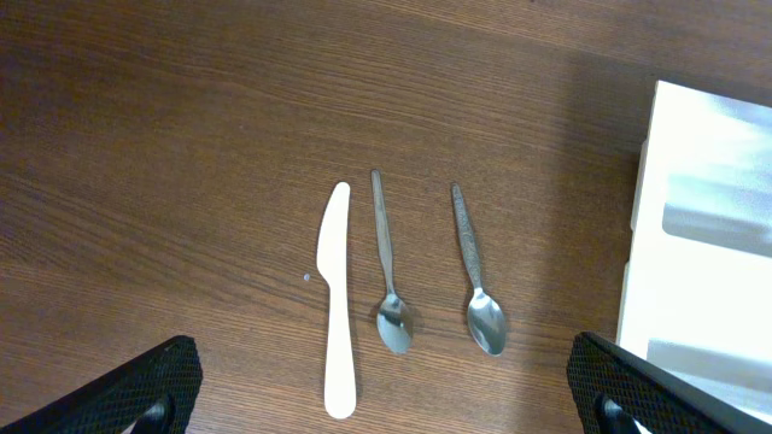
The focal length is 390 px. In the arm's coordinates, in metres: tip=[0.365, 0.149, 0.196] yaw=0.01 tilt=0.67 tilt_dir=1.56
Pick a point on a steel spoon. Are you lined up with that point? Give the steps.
Steel spoon: pixel (486, 318)
Spot straight below the gripper: (379, 320)
Gap right in the image ≈ 0.081 m
Gap up in the image ≈ 0.001 m
Image right, in the arm's axes = (cos(yaw), sin(yaw)) = (cos(0.01), sin(0.01)) = (1.000, 0.010)
Image up, in the arm's axes = (-sin(yaw), cos(yaw)) = (-0.010, 1.000)
Move = gap right × image right + gap up × image up = 0.081 × (1.000, 0.010) + 0.001 × (-0.010, 1.000) = (0.081, 0.002) m
Target = tip + move = (0.365, 0.149) + (0.081, 0.002) = (0.446, 0.151) m
Distance to move = √(0.081² + 0.002²) = 0.081 m
Lined up (within 0.02 m)? 0.081 ≥ 0.02, so no
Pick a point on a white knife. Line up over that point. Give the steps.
White knife: pixel (331, 251)
Spot straight below the gripper: (379, 320)
Gap right in the image ≈ -0.038 m
Gap up in the image ≈ 0.051 m
Image right, in the arm's axes = (cos(yaw), sin(yaw)) = (cos(0.01), sin(0.01)) = (1.000, 0.010)
Image up, in the arm's axes = (-sin(yaw), cos(yaw)) = (-0.010, 1.000)
Move = gap right × image right + gap up × image up = -0.038 × (1.000, 0.010) + 0.051 × (-0.010, 1.000) = (-0.039, 0.051) m
Target = tip + move = (0.365, 0.149) + (-0.039, 0.051) = (0.326, 0.200) m
Distance to move = √((-0.039)² + 0.051²) = 0.064 m
Lined up before the move (within 0.02 m)? 0.064 ≥ 0.02, so no
